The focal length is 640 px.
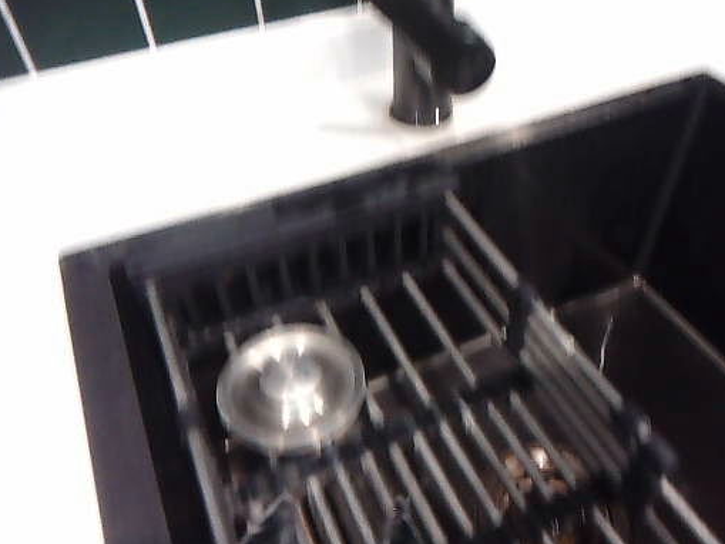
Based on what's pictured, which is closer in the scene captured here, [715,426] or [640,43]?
[715,426]

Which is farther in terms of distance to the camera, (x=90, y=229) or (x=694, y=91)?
(x=694, y=91)

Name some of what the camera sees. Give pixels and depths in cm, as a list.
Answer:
- black slatted rack [479, 395]: 38.5 cm
- round steel drain plug [289, 385]: 37.9 cm

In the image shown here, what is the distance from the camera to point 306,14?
0.49 meters

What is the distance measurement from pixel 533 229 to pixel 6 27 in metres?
0.39

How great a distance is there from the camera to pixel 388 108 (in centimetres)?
49.5

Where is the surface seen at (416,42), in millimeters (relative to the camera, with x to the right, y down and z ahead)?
(31, -133, 371)

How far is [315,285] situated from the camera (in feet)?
1.43

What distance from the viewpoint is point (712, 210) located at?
0.51m

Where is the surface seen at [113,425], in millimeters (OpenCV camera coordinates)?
(-114, 70, 306)

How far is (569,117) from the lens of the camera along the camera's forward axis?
47.2 cm

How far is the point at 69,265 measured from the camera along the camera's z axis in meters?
0.38

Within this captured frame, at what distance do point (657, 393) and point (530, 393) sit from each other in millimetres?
208

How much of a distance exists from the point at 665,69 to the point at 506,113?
0.15 m

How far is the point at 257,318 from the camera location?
43.2cm

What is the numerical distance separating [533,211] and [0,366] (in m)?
0.37

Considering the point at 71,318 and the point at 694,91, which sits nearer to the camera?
the point at 71,318

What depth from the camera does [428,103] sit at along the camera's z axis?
1.522 feet
